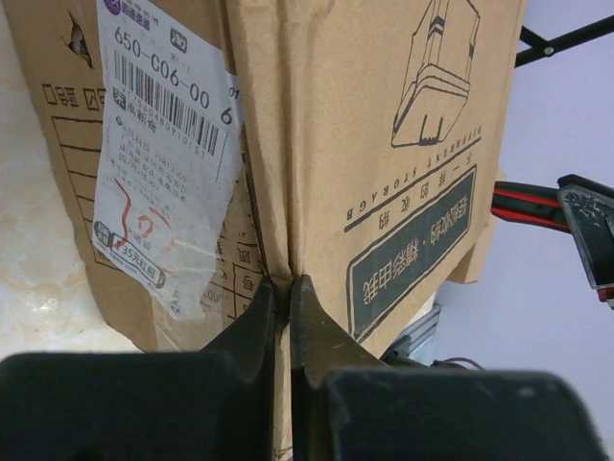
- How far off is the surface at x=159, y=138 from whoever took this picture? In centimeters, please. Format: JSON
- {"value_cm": 13.3}
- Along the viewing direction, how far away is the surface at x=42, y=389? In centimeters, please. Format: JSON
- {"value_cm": 3.1}
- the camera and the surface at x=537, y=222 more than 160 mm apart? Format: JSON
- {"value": true}
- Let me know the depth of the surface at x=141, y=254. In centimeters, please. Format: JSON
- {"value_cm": 17.0}
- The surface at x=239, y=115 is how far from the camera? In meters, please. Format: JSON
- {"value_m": 0.111}
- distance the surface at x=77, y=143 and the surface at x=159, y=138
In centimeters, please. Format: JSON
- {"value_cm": 5.4}
